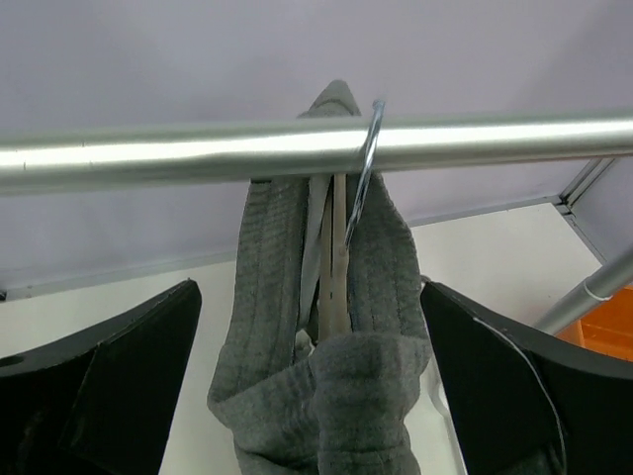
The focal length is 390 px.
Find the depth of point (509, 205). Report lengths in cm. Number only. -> 85.3
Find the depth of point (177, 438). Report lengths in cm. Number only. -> 52.5
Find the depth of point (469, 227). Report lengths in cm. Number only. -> 80.2
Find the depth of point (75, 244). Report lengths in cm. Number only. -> 59.7
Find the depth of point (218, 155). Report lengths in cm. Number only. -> 12.0
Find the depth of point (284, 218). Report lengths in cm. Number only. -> 21.4
